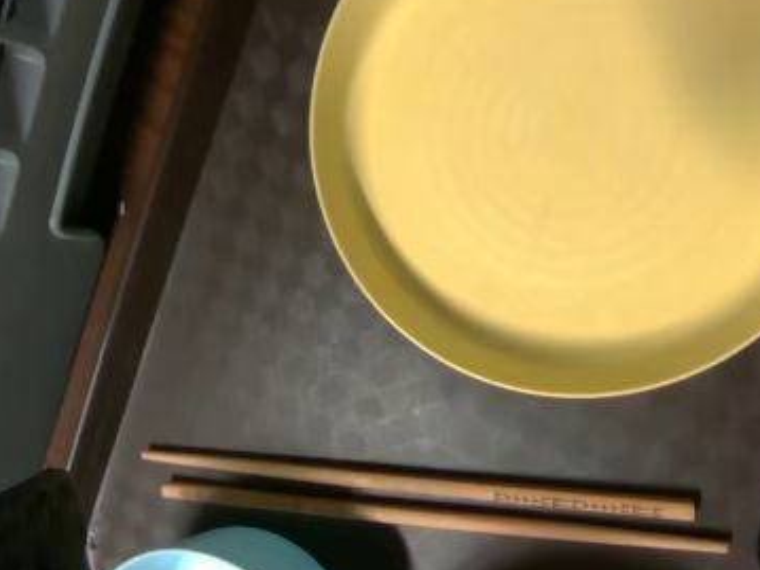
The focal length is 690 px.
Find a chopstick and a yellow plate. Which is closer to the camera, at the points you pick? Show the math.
Chopstick: at (430, 486), depth ≈ 27.8 cm
Yellow plate: at (595, 96), depth ≈ 24.1 cm
Depths: 24.1 < 27.8
Answer: yellow plate
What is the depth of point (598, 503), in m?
0.258
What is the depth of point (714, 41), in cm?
22.7
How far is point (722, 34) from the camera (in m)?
0.226
